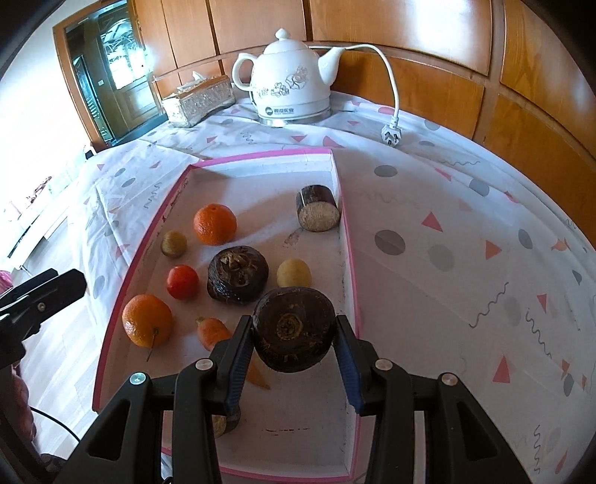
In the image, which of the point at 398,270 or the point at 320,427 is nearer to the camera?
the point at 320,427

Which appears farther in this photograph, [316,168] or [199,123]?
[199,123]

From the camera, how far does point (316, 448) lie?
0.105m

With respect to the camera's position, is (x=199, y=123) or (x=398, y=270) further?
(x=199, y=123)

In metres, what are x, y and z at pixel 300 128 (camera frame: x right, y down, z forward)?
(0.012, -0.217, 0.332)

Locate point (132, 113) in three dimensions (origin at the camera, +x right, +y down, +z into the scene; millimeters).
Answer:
(-2715, -2468, 2533)

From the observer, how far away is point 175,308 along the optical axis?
17.0cm

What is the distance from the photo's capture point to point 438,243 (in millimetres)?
189

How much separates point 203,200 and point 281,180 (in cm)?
9.5

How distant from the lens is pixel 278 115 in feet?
1.157

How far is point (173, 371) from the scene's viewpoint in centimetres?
14.0

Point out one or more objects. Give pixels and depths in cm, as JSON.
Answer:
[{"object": "dark round fruit", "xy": [238, 274], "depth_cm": 15.7}, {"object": "pink-rimmed tray", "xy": [346, 231], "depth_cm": 16.4}, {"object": "carrot", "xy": [212, 332], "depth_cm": 13.7}, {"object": "red tomato", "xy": [181, 282], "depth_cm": 16.0}]

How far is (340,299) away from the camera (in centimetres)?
16.2

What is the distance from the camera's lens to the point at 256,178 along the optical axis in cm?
26.0

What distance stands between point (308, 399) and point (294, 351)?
54mm

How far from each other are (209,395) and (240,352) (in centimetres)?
2.5

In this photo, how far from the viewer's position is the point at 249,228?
0.213 metres

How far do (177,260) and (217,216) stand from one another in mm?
63
